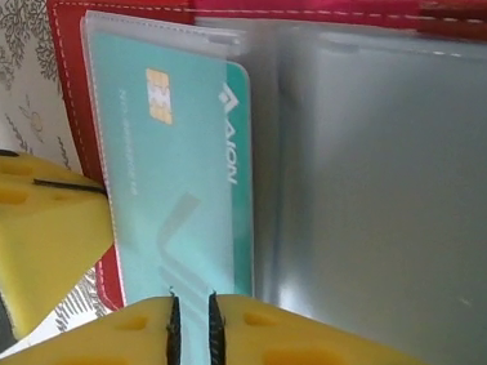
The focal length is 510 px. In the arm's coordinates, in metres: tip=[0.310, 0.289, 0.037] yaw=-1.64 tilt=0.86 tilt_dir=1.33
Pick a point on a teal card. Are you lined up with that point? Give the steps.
Teal card: at (181, 165)
Where the gripper would land, going straight down: (255, 281)
Offset right in the picture ≈ -0.019 m
Offset up in the picture ≈ 0.021 m
Picture right, in the arm's axes = (cos(yaw), sin(yaw)) = (cos(-1.64), sin(-1.64)) = (-0.069, -0.998)
Picture up, in the arm's axes = (-sin(yaw), cos(yaw)) = (0.998, -0.069)
Move = offset right · picture right + offset up · picture up = -0.019 · (-0.069, -0.998) + 0.021 · (0.998, -0.069) = (0.022, 0.018) m
Target = tip + move = (0.310, 0.289) + (0.022, 0.018) = (0.332, 0.307) m
Distance to move = √(0.022² + 0.018²) = 0.028 m
Lined up (within 0.02 m)? 0.028 ≥ 0.02, so no
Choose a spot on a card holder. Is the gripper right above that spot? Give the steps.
Card holder: at (339, 12)
Where the gripper would land, going straight down: (255, 281)
Offset right in the picture ≈ 0.011 m
Offset up in the picture ≈ 0.055 m
Picture right, in the arm's axes = (cos(yaw), sin(yaw)) = (cos(-1.64), sin(-1.64)) = (-0.069, -0.998)
Picture up, in the arm's axes = (-sin(yaw), cos(yaw)) = (0.998, -0.069)
Move = offset right · picture right + offset up · picture up = 0.011 · (-0.069, -0.998) + 0.055 · (0.998, -0.069) = (0.054, -0.015) m
Target = tip + move = (0.310, 0.289) + (0.054, -0.015) = (0.364, 0.274) m
Distance to move = √(0.054² + (-0.015)²) = 0.056 m
Lined up (within 0.02 m)? 0.056 ≥ 0.02, so no
